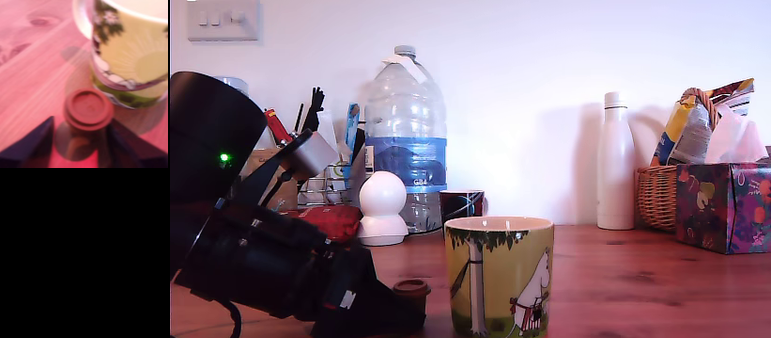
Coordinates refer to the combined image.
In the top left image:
Behind the yellow-green coffee cup located at 135,62, at a greater camera distance, sits the point at 51,40, by nine centimetres.
In the real scene, the dark brown coffee capsule located at 88,110 and the table located at 1,83 are separated by nine centimetres, point to point.
Comparing the table located at 1,83 with the dark brown coffee capsule located at 88,110, the nearer to the camera is the dark brown coffee capsule.
Out of the point at 166,99 and the point at 148,162, the one further from the camera is the point at 166,99.
